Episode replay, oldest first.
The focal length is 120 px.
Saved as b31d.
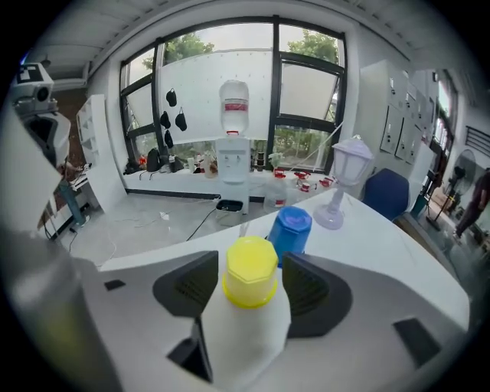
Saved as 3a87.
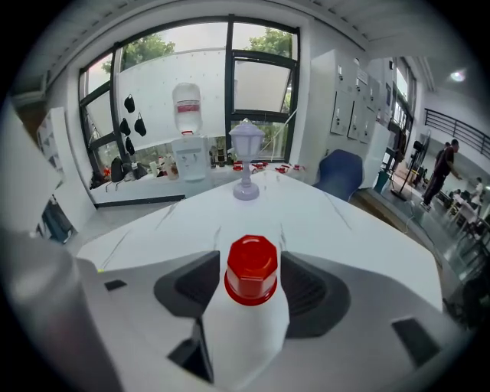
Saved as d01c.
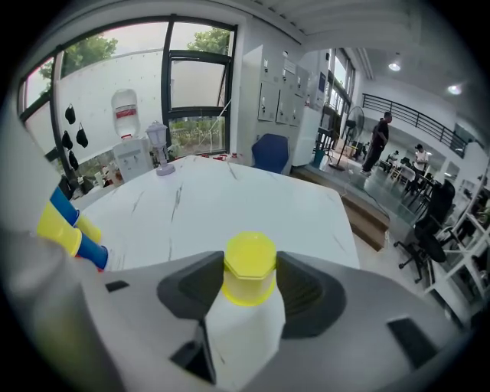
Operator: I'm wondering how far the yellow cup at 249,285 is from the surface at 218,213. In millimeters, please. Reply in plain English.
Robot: Straight-line distance, the surface at 218,213 to the yellow cup at 249,285: 166 millimetres.
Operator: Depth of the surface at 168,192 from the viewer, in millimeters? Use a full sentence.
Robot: From the lens, the surface at 168,192 is about 288 millimetres away.
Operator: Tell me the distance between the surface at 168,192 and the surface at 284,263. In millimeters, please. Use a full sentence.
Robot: As the crow flies, the surface at 168,192 to the surface at 284,263 is 331 millimetres.
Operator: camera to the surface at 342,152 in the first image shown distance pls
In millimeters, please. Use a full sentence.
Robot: The range from the camera to the surface at 342,152 in the first image shown is 162 millimetres.
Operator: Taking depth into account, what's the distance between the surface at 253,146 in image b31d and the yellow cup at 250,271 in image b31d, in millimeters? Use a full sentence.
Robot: Measured point to point, the surface at 253,146 in image b31d and the yellow cup at 250,271 in image b31d are 1606 millimetres apart.
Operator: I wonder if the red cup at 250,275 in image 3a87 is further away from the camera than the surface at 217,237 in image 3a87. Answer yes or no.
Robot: no
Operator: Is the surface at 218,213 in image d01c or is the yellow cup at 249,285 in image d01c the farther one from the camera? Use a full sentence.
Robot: Ranking the surface at 218,213 in image d01c and the yellow cup at 249,285 in image d01c by depth, the farther comes out as the surface at 218,213 in image d01c.
